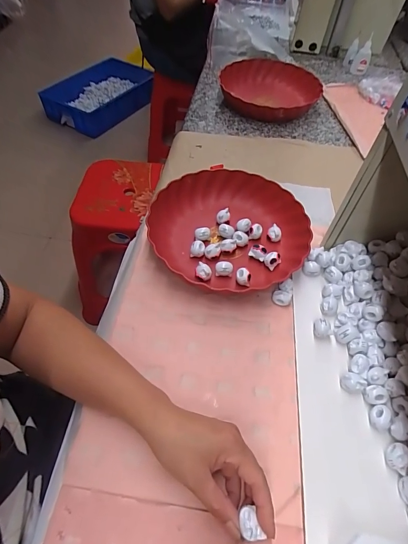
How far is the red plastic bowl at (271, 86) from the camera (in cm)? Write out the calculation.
Edges: (221, 90), (323, 90)
True span ≈ 26.0 cm
Span in pixels = 323 − 221 = 102 px
Focal length ≈ 320 px
Distance = focal length × true span / span in pixels = 320 × 26.0 / 102 = 81.6 cm
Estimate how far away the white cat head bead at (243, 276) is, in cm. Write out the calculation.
Edges: (243, 267), (243, 286)
True span ≈ 2.8 cm
Span in pixels = 286 − 267 = 19 px
Distance = focal length × true span / span in pixels = 320 × 2.8 / 19 = 47.2 cm
